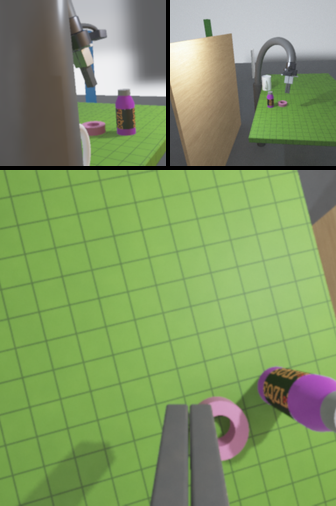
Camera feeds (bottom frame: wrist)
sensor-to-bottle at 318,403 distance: 14 cm
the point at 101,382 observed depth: 23 cm
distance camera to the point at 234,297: 23 cm
